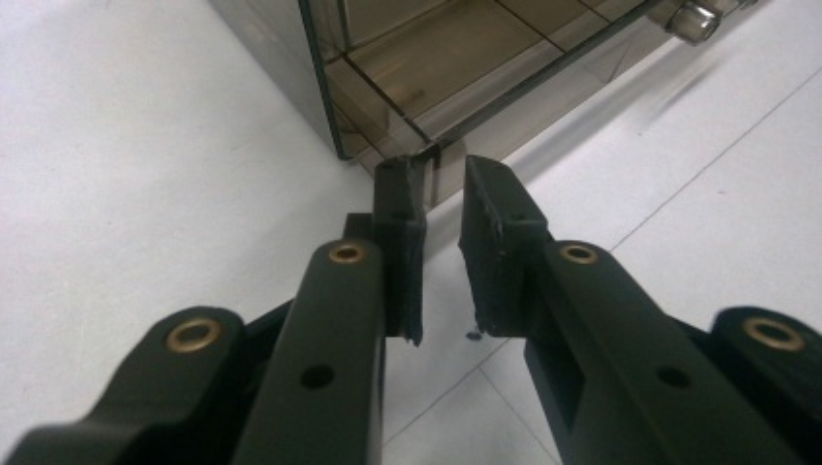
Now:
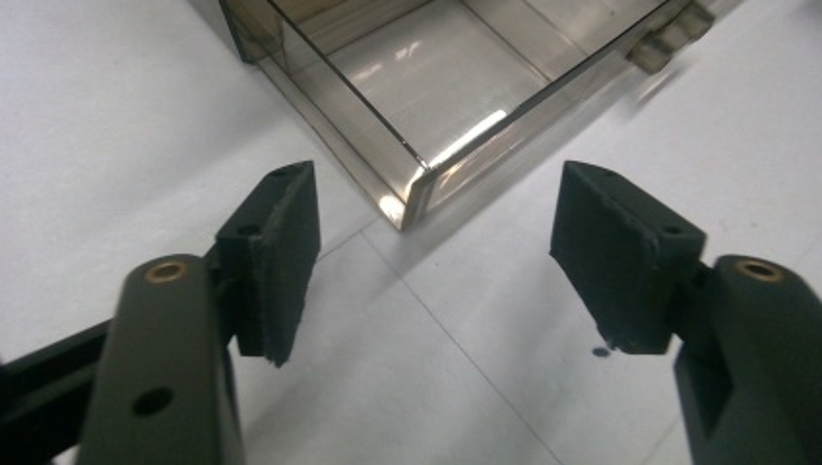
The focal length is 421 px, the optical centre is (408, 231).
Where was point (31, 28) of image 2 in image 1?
[124, 122]
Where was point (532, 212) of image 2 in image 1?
hidden
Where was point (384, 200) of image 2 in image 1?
hidden
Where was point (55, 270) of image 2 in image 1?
hidden
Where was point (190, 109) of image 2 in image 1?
[285, 213]
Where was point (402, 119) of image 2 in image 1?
hidden
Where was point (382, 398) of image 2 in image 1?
out of view
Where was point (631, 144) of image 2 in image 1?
[784, 252]
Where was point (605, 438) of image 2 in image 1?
out of view
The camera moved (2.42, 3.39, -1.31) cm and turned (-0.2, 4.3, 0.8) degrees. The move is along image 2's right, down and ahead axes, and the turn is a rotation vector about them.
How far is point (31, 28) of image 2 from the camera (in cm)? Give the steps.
Same point in image 1: (124, 122)
Lens distortion: small
Corrected for the turn = (124, 122) rotated by (0.2, -4.3, -0.8) degrees = (74, 119)
Parallax in y = 119 − 28 = 91 px
Pixels from centre = 119 − 231 = -112 px
Depth = (focal length × move down − pixels from centre × move ahead) / parallax = (421 × 3.39 − (-112) × (-1.31)) / 91 = (1427.19 − 146.72) / 91 = 1280.47 / 91 = 14.1 cm
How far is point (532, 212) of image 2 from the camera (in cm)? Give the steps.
Same point in image 1: hidden, so can't triangulate
Depth by eye ≈ 12.8 cm
